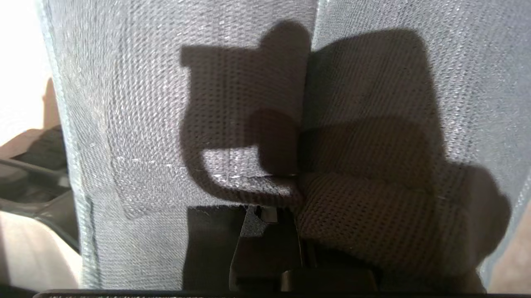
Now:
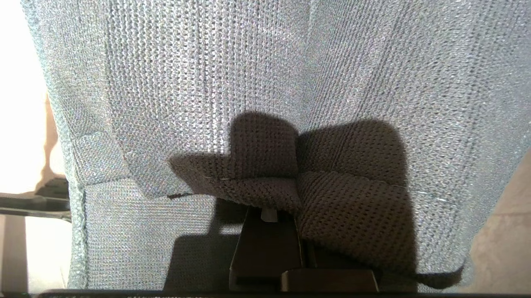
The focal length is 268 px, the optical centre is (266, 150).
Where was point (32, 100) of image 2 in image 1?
[21, 19]
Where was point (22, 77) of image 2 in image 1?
out of view
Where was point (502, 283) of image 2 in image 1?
out of view
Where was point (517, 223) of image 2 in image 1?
out of view
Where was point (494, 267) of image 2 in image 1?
out of view
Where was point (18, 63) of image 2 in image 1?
out of view
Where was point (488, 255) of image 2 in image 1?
out of view
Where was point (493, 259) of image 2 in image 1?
out of view
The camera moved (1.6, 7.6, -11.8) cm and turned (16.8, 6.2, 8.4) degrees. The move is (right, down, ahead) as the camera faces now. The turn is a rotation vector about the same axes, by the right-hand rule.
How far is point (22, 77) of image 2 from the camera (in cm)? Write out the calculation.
Match in image 1: out of view, so can't triangulate
Depth by eye ≈ 52.4 cm
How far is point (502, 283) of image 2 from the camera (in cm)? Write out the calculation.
Match in image 1: out of view, so can't triangulate
Depth by eye ≈ 58.6 cm
